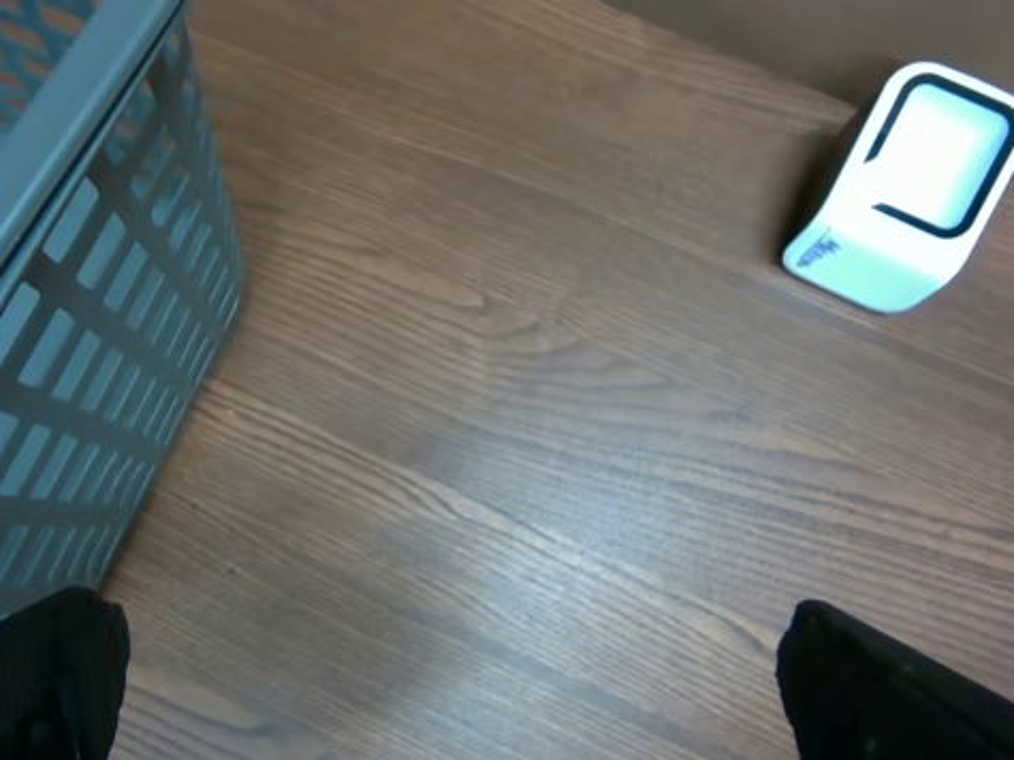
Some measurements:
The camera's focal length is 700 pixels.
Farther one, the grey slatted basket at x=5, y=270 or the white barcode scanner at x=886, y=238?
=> The white barcode scanner
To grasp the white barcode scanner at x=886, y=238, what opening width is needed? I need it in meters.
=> 0.089m
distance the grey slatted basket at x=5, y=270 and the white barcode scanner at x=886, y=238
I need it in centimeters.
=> 44.6cm
